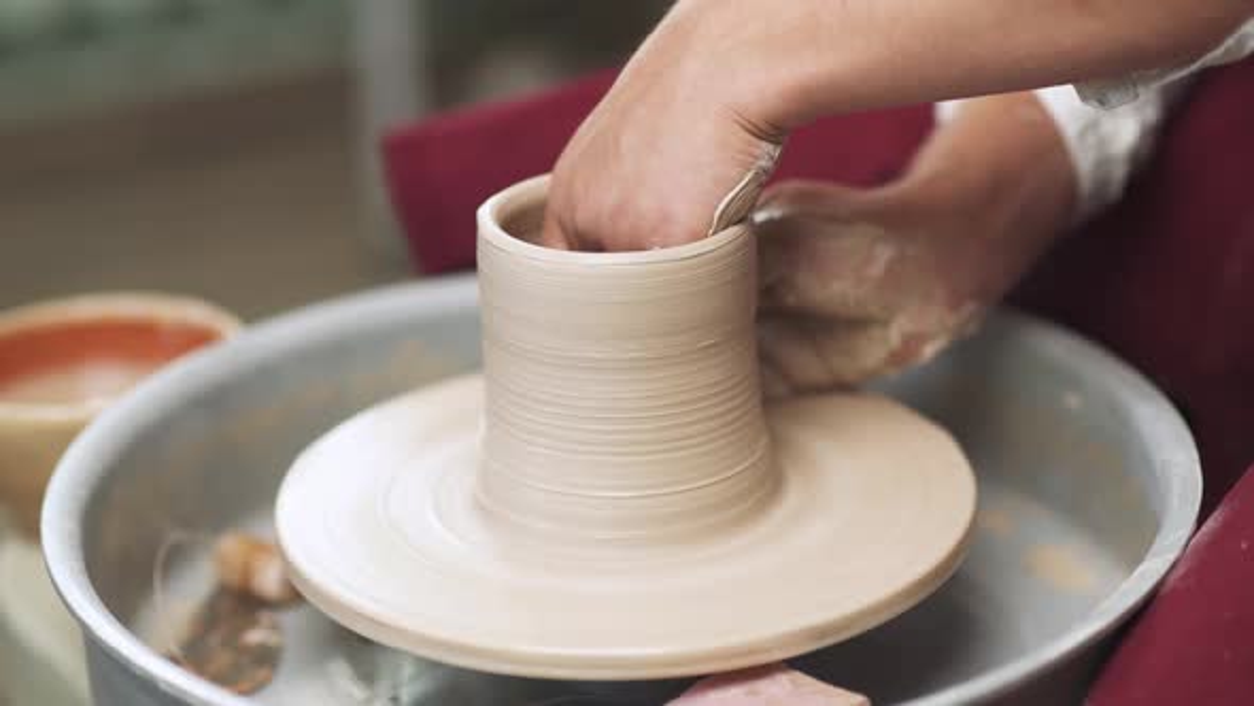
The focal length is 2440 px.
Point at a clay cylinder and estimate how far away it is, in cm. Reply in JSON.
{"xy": [617, 383], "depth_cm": 99.9}
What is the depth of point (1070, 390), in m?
1.185
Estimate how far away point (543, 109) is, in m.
1.331
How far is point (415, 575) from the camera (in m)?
1.006
